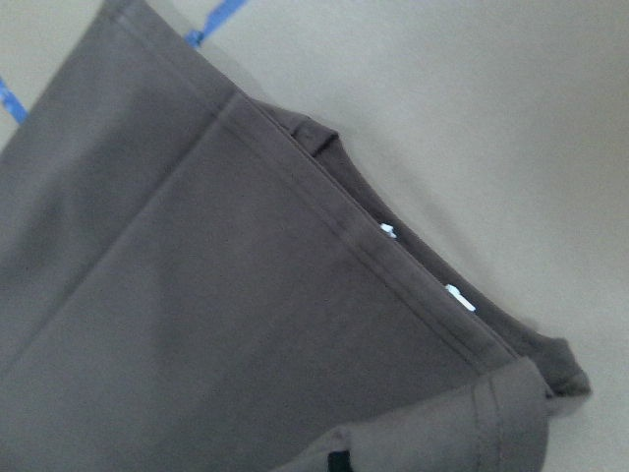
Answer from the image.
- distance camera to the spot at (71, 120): 28.7 centimeters
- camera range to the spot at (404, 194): 25.9 centimeters
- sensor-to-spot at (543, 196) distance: 24.7 centimeters
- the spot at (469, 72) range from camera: 25.0 centimeters
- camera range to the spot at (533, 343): 24.7 centimeters
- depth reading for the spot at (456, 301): 24.8 centimeters
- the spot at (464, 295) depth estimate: 25.1 centimeters
